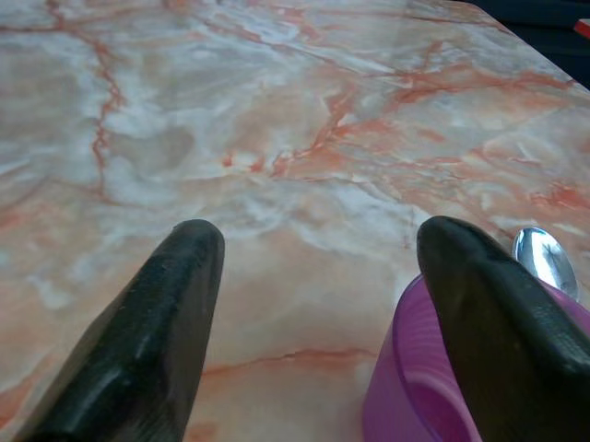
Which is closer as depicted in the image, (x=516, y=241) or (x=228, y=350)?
(x=228, y=350)

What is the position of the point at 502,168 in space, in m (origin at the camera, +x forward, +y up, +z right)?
(0.330, 0.048, 0.181)

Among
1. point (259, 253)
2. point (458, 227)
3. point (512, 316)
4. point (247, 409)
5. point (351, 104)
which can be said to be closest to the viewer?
point (512, 316)

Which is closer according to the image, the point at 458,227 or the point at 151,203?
the point at 458,227

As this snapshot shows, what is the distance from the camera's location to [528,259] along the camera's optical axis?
23.6cm

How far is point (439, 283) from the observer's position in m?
0.092

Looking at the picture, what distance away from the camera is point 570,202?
0.305 meters

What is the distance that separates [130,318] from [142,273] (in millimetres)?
14

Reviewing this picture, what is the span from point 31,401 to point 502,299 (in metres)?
0.190

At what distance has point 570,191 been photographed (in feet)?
1.036

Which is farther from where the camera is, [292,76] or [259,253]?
[292,76]

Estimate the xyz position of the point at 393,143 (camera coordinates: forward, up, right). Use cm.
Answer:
(34.0, 7.2, 8.6)

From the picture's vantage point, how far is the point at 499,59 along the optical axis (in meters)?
0.538

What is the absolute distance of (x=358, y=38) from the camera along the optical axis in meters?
0.538

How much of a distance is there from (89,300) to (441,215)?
0.770 ft

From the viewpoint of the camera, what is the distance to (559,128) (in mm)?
399

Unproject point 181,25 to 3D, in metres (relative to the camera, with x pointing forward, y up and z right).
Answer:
(0.507, 0.270, -0.160)

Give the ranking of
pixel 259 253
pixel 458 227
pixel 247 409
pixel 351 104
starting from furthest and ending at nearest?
pixel 351 104, pixel 259 253, pixel 247 409, pixel 458 227

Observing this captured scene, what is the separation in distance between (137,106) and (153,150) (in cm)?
7.6

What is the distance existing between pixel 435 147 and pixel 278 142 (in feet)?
0.474

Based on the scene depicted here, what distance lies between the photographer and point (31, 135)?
0.967 ft

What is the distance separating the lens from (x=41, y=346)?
0.178 meters

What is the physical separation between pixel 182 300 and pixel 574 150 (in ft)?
1.411
